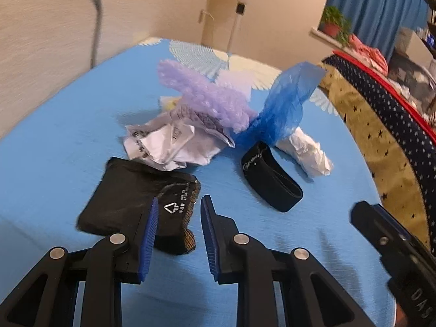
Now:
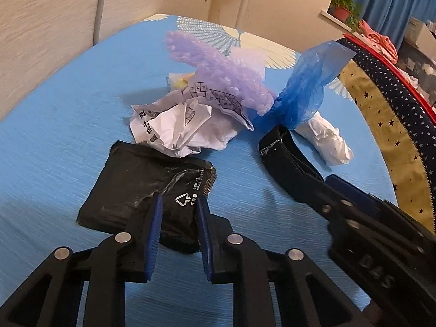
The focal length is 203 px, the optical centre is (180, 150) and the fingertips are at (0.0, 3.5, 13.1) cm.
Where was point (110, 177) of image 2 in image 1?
[107, 188]
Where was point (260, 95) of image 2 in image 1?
[235, 115]
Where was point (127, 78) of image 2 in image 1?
[123, 100]
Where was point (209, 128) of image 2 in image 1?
[193, 145]
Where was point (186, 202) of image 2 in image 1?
[175, 210]
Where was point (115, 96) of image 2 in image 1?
[112, 117]
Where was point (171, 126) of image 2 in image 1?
[160, 144]
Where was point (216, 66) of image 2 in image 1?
[198, 91]
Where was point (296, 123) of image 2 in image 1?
[275, 139]
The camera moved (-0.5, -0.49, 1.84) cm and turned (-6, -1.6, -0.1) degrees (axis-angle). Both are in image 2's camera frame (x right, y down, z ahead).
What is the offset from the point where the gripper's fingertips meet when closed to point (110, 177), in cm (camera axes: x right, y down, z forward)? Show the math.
Match in image 1: (107, 188)
Lens distortion: too large to triangulate
Depth by eye ≈ 13.2 cm
Right of the camera ≈ -4.8 cm
Down from the camera ≈ 1.8 cm
From the fingertips = (right, down, depth) - fingertips = (-4.8, 1.8, 13.2) - (0.0, 3.5, 13.1) = (-4.8, -1.7, 0.1) cm
Between the fingers? maybe
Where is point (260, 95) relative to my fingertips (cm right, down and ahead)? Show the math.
Match in image 1: (235, 115)
Lens distortion: too large to triangulate
Depth by eye ≈ 11.6 cm
Right of the camera ≈ 5.0 cm
Down from the camera ≈ -3.5 cm
From the fingertips = (right, down, depth) - fingertips = (5.0, -3.5, 11.6) - (0.0, 3.5, 13.1) = (5.0, -7.0, -1.5) cm
Between the fingers? no
